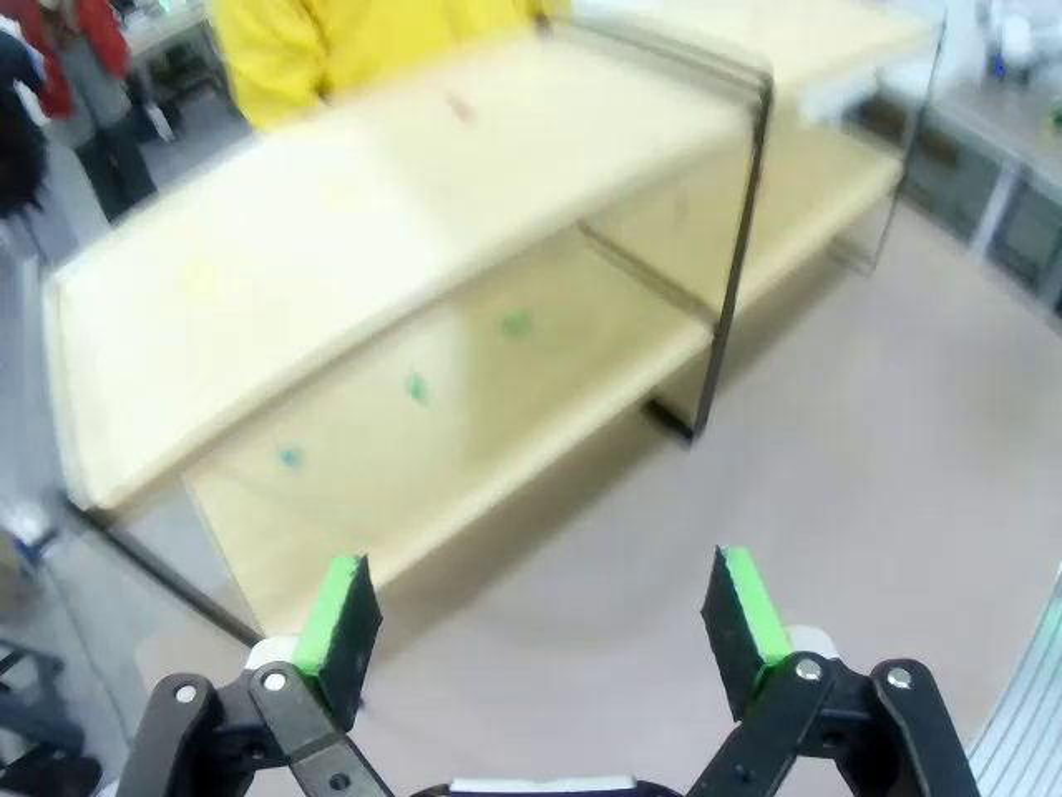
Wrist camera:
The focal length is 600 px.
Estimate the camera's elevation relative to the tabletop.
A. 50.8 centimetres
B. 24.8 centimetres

A

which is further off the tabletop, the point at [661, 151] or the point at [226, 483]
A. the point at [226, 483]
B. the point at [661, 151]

B

